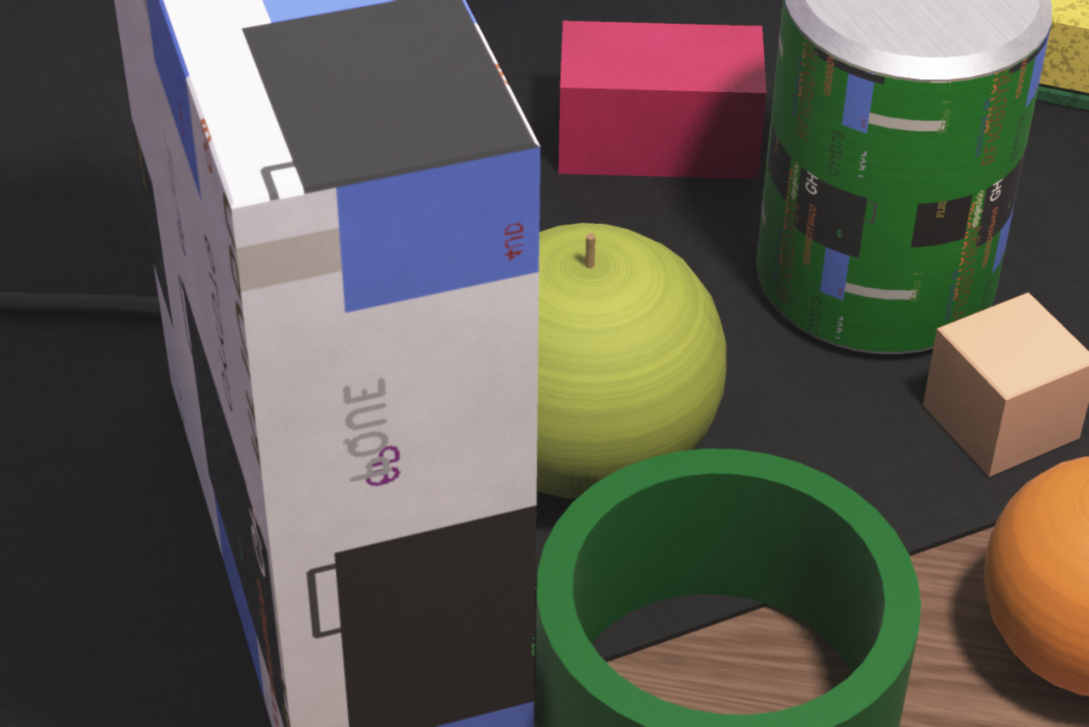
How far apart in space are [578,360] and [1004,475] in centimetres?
13.9

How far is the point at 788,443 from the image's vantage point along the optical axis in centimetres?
64.9

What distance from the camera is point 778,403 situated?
0.661 meters

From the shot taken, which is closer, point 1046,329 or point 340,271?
point 340,271

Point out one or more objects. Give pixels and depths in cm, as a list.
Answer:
- block [661,100]: 71.3 cm

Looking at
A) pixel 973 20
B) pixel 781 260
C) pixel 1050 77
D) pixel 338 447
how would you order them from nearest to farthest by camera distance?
pixel 338 447 → pixel 973 20 → pixel 781 260 → pixel 1050 77

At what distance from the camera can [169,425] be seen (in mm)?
652

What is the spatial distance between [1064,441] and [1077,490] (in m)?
0.086

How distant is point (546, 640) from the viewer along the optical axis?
0.539 m

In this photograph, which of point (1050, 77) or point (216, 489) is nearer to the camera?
point (216, 489)

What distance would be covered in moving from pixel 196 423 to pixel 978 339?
21.9cm

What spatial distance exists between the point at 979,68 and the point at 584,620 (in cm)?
18.0

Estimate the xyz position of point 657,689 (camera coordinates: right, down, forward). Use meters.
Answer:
(0.029, 0.085, 0.588)

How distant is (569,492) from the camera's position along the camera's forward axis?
0.609 m

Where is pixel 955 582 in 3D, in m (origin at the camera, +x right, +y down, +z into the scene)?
(0.112, 0.060, 0.615)

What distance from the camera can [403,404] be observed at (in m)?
0.463

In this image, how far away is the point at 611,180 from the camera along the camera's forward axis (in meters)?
0.733

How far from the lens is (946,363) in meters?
0.640
